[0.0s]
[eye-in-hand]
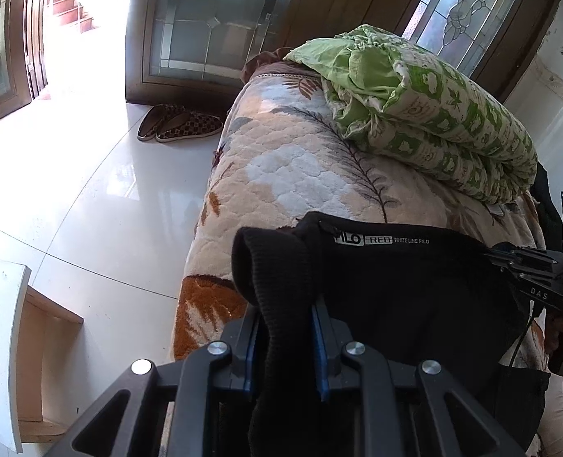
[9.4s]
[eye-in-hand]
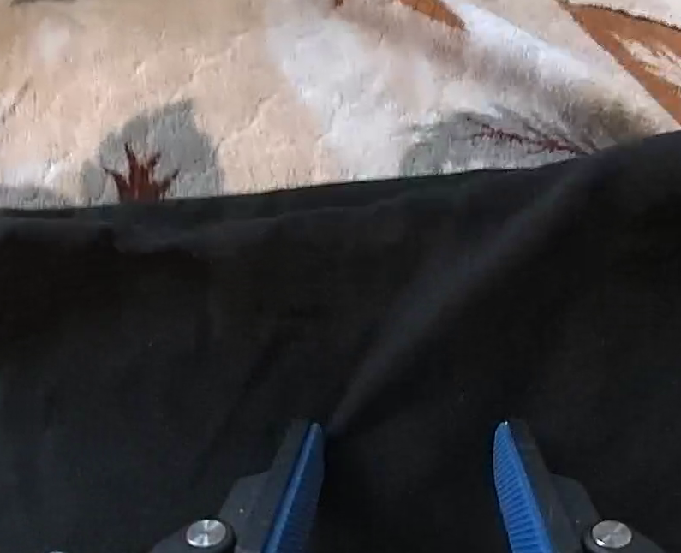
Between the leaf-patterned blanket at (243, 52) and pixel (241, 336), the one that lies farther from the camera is the leaf-patterned blanket at (243, 52).
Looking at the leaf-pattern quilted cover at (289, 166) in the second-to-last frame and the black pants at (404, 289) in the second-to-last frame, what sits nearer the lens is the black pants.
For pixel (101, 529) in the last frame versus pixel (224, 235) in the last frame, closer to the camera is pixel (101, 529) in the last frame.
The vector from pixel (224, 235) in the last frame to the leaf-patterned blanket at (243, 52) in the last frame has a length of 3.9 in.
